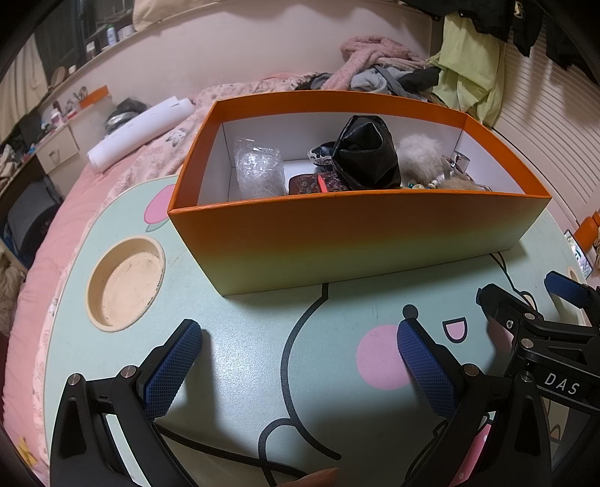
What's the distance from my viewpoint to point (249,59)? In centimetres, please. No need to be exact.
82 cm

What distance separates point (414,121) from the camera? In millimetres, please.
167 mm

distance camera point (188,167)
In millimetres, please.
87 mm

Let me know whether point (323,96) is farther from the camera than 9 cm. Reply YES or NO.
YES

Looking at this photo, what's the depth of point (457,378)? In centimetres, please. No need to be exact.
6 cm

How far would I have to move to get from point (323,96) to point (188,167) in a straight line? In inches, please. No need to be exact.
5 in

